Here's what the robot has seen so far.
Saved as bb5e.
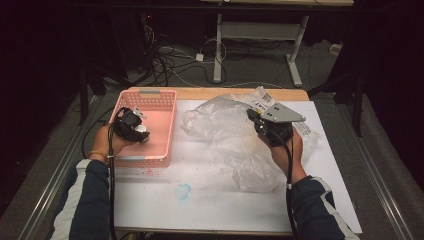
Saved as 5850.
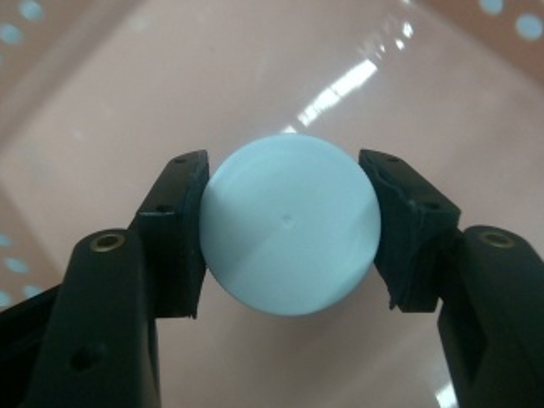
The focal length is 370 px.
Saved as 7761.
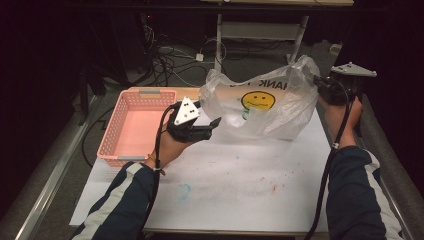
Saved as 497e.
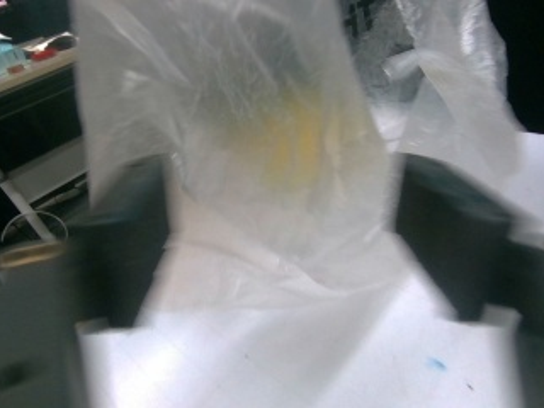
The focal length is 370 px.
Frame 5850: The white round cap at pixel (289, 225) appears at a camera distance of 2.9 inches.
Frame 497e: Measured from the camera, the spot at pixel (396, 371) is 10.1 inches away.
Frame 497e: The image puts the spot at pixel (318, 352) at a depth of 10.9 inches.
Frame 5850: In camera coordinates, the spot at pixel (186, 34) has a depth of 6.7 inches.
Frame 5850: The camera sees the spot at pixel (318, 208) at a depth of 3.0 inches.
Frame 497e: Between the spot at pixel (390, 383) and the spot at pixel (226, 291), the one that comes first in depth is the spot at pixel (390, 383).
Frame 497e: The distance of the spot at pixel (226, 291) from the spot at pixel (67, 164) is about 57.4 inches.
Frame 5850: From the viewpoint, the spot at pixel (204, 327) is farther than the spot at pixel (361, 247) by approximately 2.8 inches.
